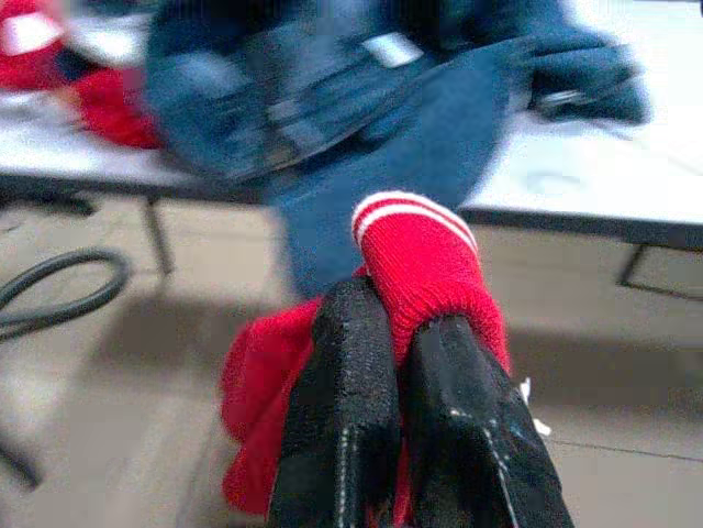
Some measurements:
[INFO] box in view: No.
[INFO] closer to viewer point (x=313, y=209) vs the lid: No lid in view.
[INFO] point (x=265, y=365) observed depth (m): 0.115
